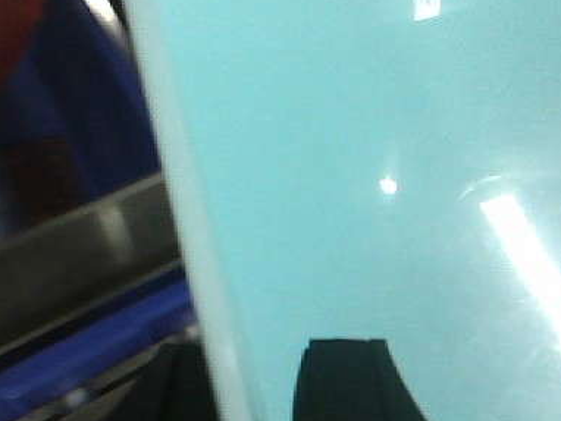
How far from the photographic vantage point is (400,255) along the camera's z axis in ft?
0.662

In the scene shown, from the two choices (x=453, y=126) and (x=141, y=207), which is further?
(x=141, y=207)

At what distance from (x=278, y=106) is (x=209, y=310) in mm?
114

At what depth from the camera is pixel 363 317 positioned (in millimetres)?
195

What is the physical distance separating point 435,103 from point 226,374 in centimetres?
14.4

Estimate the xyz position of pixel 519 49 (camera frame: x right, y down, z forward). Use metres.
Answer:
(0.075, -0.051, 0.229)

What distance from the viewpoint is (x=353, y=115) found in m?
0.213

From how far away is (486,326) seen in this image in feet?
0.652

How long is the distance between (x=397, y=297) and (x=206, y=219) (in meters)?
0.090

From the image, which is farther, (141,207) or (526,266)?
(141,207)

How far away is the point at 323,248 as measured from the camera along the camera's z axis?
200 mm

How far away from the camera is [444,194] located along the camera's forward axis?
210 millimetres

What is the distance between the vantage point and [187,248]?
0.394 ft

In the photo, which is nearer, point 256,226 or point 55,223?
point 256,226

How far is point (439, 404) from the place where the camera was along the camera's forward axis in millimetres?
191

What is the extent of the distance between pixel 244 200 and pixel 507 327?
79 millimetres

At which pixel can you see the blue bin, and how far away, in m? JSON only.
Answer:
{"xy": [439, 231], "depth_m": 0.206}

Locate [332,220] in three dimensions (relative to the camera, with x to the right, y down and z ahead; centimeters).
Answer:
(1.5, 0.3, 20.3)
